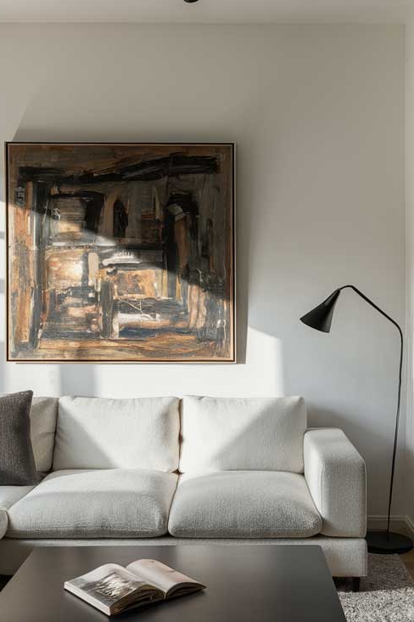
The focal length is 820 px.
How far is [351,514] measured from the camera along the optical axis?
343 centimetres

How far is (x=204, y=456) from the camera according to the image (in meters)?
4.01

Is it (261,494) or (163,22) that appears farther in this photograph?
(163,22)

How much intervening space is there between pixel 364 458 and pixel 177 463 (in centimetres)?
102

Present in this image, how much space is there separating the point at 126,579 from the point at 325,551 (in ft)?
3.70

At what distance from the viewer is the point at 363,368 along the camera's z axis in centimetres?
433

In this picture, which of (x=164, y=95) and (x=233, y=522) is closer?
(x=233, y=522)

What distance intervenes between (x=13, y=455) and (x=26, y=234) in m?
1.21

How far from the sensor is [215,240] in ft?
14.1

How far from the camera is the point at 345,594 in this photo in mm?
3425

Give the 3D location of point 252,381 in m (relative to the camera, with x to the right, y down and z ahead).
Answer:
(0.24, 0.37, 4.37)

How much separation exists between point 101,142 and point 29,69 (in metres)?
0.56

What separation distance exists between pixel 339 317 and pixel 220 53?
155 centimetres

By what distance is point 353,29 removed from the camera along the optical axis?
4.28 metres

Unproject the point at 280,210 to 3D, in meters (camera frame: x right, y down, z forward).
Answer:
(0.39, -0.54, 4.34)

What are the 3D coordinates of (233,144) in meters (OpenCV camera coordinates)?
(0.14, -0.88, 4.26)

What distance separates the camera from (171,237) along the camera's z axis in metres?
4.31

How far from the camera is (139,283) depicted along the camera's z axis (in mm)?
4328

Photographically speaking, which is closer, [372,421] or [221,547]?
[221,547]

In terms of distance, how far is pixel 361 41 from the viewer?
14.1 feet

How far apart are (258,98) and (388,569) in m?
2.43
